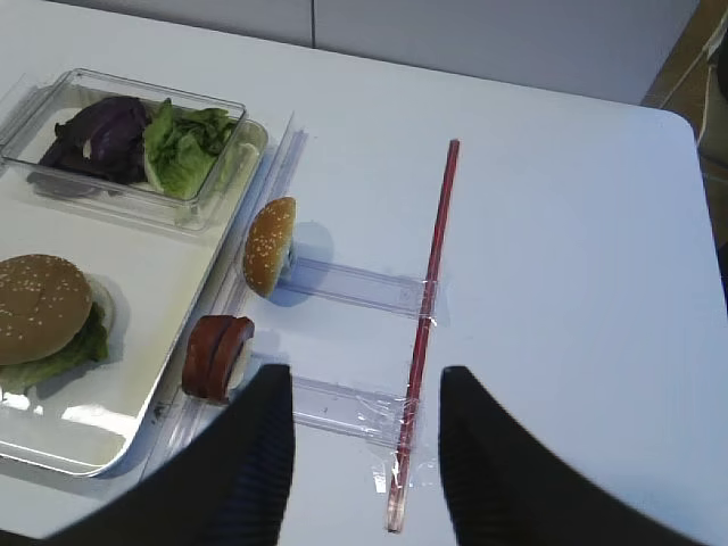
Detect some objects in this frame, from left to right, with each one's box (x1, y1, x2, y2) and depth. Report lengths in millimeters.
1. hamburger: [0, 254, 114, 394]; 401 mm
2. green lettuce: [0, 303, 108, 394]; 437 mm
3. clear plastic container: [0, 69, 267, 232]; 576 mm
4. white tray: [0, 154, 260, 475]; 422 mm
5. purple lettuce: [40, 97, 149, 184]; 535 mm
6. clear plastic container: [142, 119, 438, 478]; 439 mm
7. green lettuce: [143, 99, 234, 200]; 547 mm
8. sesame burger bun: [242, 197, 296, 298]; 426 mm
9. red stick: [387, 140, 460, 532]; 408 mm

